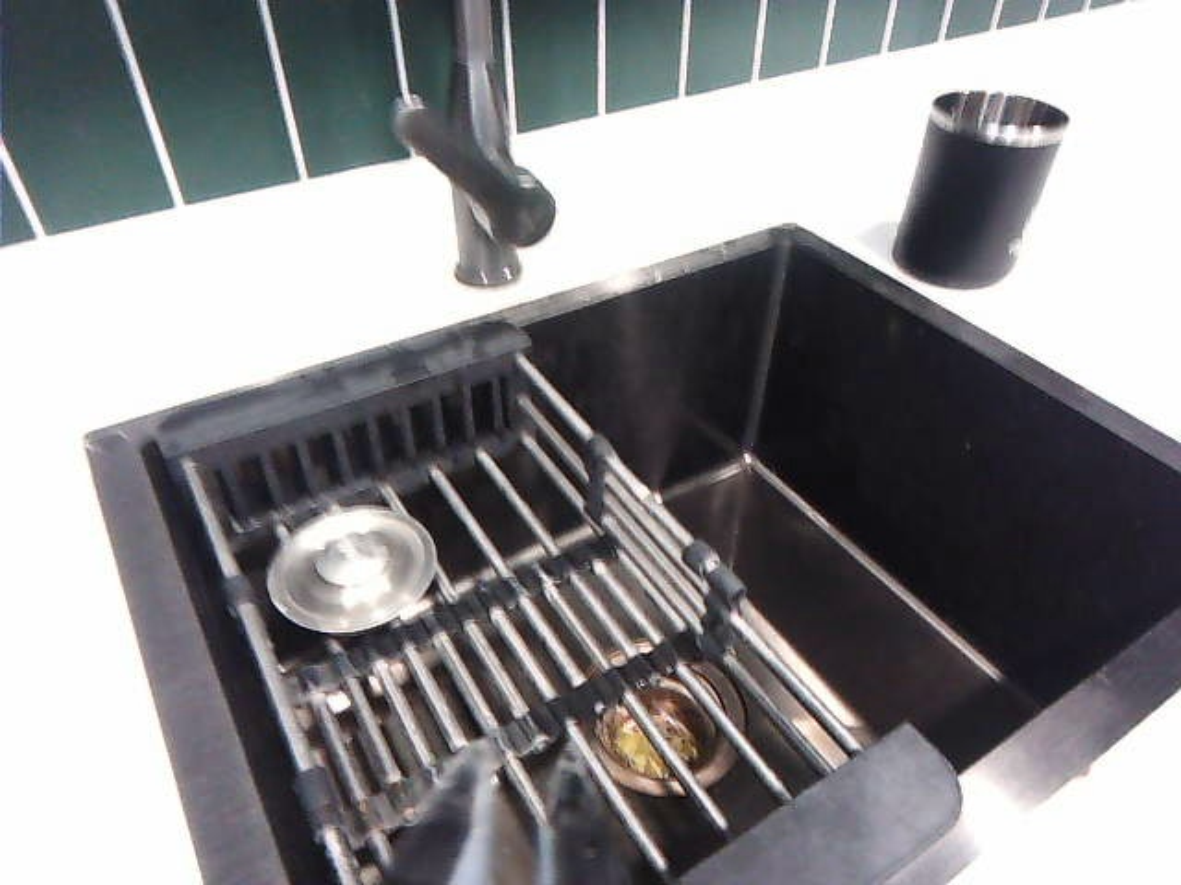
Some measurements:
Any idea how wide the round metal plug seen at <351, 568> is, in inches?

Around 3.4 inches.

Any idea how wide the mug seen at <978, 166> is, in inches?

Around 3.1 inches.

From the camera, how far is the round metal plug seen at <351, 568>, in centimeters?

Around 44.3 centimeters.

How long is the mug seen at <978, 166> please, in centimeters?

Around 13.3 centimeters.

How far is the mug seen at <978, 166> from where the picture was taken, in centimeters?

Around 52.3 centimeters.

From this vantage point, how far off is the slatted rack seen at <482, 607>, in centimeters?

Around 44.7 centimeters.

